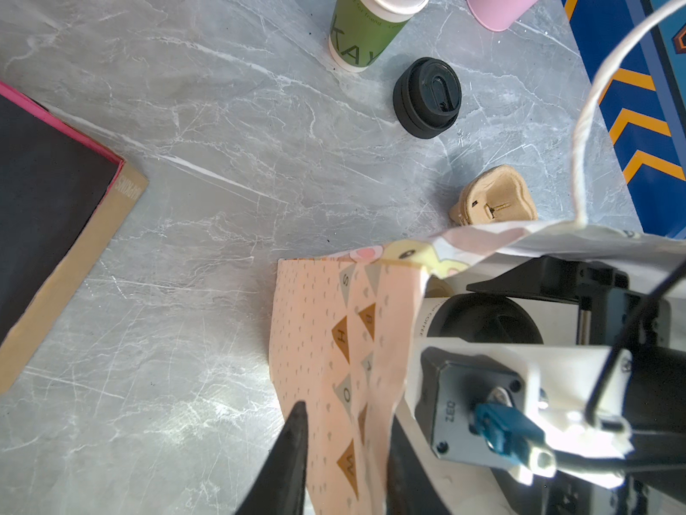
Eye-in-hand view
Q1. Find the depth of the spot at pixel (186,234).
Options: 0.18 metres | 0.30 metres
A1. 0.30 metres

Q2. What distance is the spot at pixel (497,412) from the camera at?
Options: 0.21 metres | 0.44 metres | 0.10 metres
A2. 0.10 metres

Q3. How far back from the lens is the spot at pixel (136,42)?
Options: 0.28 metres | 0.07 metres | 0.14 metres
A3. 0.28 metres

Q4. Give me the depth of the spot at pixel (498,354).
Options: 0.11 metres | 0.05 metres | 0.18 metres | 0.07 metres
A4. 0.11 metres

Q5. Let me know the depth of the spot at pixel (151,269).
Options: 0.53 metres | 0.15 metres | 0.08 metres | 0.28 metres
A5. 0.28 metres

